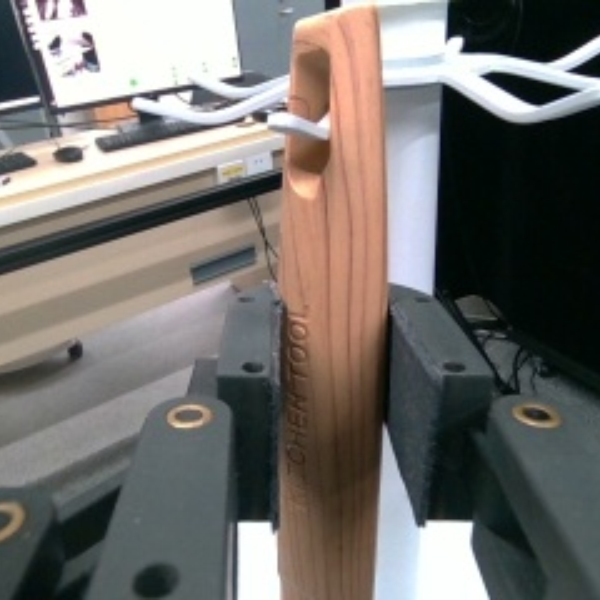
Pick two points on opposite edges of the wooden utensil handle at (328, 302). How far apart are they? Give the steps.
True size ≈ 1.7 cm
Edges: (283, 302), (386, 302)
Apparent size = 386 − 283 = 103 px
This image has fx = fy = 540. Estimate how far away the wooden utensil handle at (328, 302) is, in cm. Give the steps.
Depth = focal length × true size ÷ apparent size = 540 × 1.7 ÷ 103 = 8.9 cm
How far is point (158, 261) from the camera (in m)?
1.455
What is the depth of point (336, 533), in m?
0.098
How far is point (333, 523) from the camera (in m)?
0.098
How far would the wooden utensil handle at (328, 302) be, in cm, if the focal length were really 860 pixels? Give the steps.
Depth = focal length × true size ÷ apparent size = 860 × 1.7 ÷ 103 = 14.2 cm
